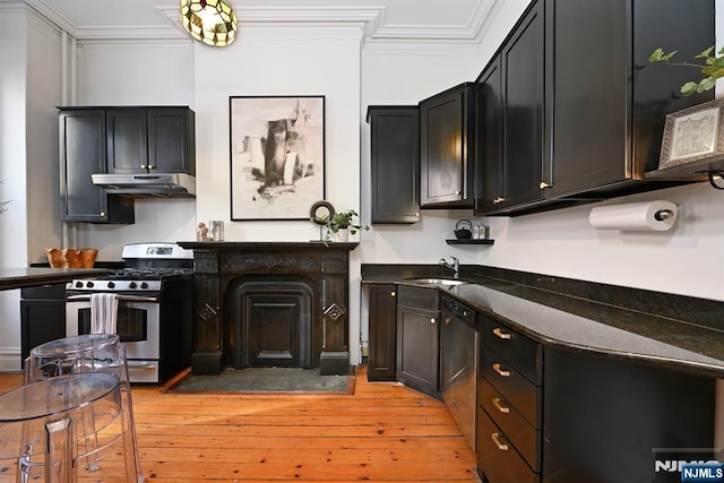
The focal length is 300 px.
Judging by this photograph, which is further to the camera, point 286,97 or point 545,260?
point 286,97

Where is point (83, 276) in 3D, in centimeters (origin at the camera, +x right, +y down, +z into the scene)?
(-142, 18, 155)

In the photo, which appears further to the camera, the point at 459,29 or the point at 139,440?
the point at 459,29

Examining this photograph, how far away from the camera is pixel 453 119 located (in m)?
2.71

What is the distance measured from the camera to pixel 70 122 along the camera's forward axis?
312 centimetres

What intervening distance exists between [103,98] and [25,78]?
61cm

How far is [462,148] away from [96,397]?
9.14ft

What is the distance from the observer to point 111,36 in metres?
3.38

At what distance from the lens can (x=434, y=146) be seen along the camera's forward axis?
2.84 m

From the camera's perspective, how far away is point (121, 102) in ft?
11.5

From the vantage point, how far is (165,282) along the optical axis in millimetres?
2811

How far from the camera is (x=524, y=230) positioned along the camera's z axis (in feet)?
8.13

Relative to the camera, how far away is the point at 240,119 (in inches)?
125

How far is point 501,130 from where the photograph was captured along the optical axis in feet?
7.17

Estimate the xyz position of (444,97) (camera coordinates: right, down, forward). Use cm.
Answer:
(74, -130, 276)

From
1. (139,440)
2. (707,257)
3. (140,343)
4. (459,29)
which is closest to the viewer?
(707,257)

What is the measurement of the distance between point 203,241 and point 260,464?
2038 millimetres

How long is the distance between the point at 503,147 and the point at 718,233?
124 centimetres

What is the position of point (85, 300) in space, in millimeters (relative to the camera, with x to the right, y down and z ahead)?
(-2485, 529, 2730)

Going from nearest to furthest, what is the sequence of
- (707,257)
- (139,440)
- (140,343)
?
(707,257)
(139,440)
(140,343)

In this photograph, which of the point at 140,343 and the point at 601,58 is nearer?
the point at 601,58

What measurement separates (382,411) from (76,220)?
3.58m

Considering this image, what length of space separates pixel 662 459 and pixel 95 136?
466 cm
